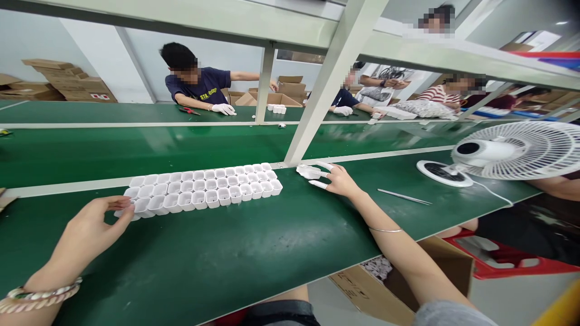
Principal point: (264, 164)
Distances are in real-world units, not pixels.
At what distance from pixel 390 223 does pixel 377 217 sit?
0.098ft

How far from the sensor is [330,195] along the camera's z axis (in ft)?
1.430

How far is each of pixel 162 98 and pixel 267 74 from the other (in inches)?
122.52

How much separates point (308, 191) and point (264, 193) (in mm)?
138

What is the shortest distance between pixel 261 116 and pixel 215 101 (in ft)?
1.931

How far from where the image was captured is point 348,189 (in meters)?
0.373

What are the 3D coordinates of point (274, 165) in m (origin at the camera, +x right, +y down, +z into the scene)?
(0.036, 0.007, 0.524)

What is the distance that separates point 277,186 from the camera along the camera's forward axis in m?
0.403

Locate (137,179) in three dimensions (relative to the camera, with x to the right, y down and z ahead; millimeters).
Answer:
(-322, 51, 362)

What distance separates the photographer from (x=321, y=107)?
1.080 feet

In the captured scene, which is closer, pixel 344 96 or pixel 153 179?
pixel 153 179

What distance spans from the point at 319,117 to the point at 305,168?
20.6cm

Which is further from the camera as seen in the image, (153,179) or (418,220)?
(418,220)

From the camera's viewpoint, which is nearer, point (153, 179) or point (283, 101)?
point (153, 179)

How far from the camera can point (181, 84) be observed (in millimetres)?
857

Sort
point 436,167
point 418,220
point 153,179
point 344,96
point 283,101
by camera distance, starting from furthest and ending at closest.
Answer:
point 283,101
point 344,96
point 436,167
point 418,220
point 153,179

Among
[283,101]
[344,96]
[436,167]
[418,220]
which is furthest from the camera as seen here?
[283,101]

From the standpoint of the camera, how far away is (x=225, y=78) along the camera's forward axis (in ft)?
3.424

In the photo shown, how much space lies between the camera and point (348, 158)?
0.550 m

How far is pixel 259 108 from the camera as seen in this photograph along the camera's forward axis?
71.9 centimetres

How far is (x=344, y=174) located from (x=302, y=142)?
16.7 cm

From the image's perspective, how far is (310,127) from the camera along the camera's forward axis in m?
0.374

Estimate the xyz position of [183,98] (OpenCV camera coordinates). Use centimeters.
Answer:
(-50.4, -53.1, 88.7)
